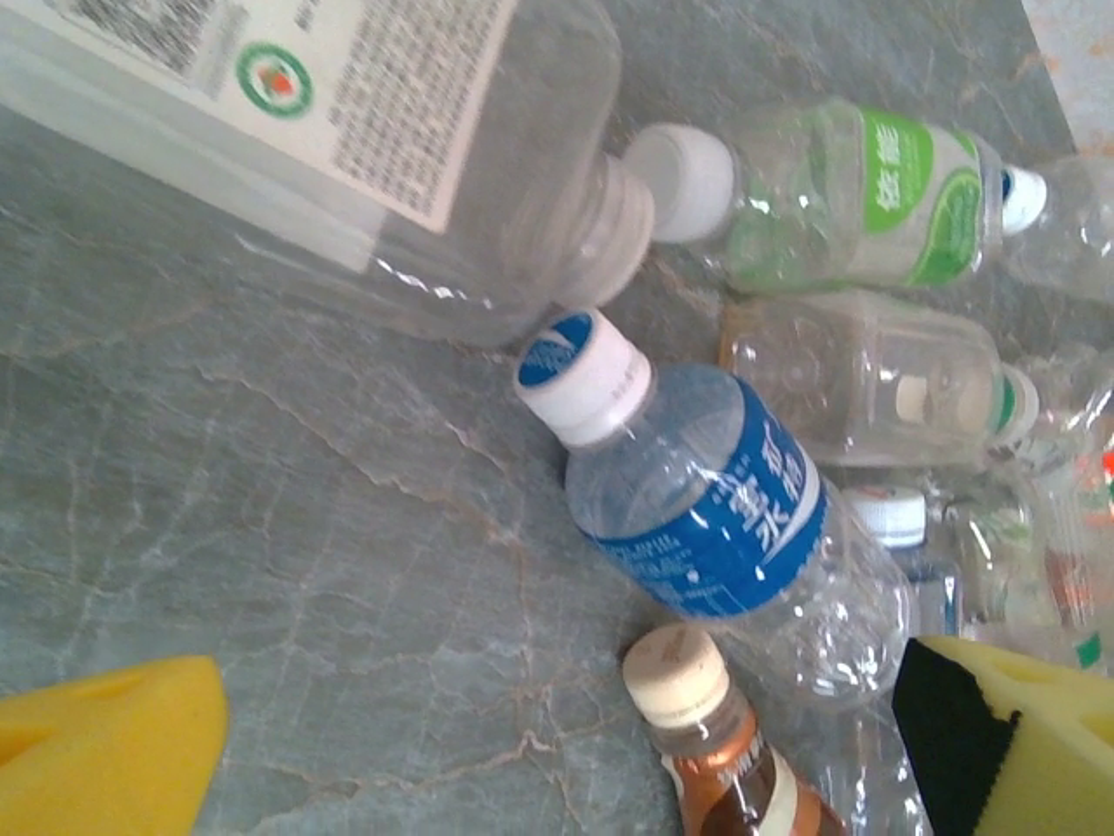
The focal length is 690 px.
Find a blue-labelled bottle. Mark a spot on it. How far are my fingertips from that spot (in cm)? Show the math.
Where the fingertips would meet: pixel (557, 673), depth ~ 9.4 cm
Blue-labelled bottle: pixel (690, 486), depth ~ 16.8 cm
Ahead = object depth - fingertip depth = 16.8 - 9.4 = 7.4 cm
Right of the fingertips ~ 3.3 cm
Down from the fingertips ~ -1.8 cm
Distance = sqrt(ahead**2 + right**2 + down**2) = sqrt(7.4**2 + 3.3**2 + (-1.8)**2) = 8.3 cm
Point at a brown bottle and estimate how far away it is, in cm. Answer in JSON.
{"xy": [737, 788], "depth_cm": 21.4}
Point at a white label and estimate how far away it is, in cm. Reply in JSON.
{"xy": [345, 103], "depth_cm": 12.3}
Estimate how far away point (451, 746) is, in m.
0.199
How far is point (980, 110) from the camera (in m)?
0.361
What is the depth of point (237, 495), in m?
0.164
